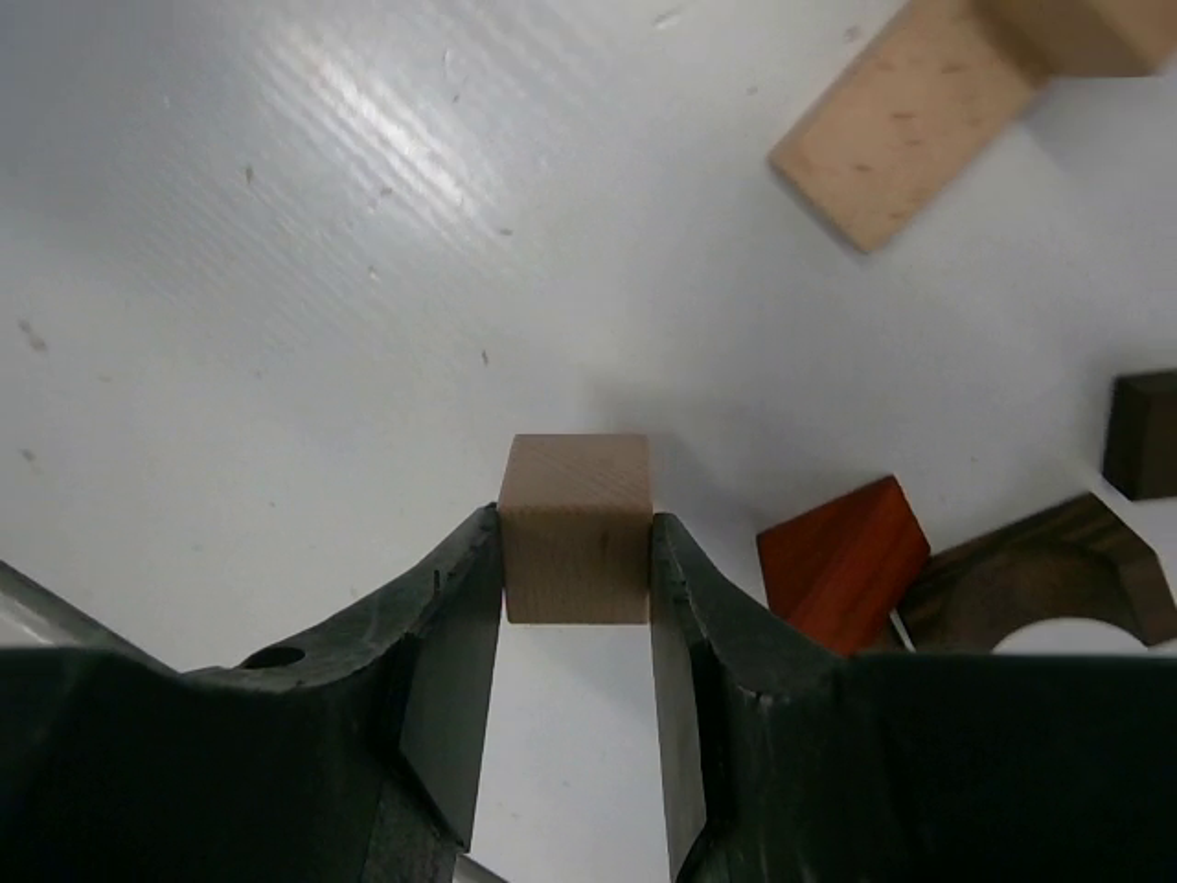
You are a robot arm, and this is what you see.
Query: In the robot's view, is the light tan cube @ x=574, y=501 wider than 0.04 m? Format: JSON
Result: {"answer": false}
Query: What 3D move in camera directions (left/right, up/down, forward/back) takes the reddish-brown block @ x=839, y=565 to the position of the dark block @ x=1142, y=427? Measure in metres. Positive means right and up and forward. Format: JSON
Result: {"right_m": 0.069, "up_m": 0.035, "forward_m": -0.013}
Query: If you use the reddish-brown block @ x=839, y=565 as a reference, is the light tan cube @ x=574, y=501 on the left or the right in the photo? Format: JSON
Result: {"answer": "left"}
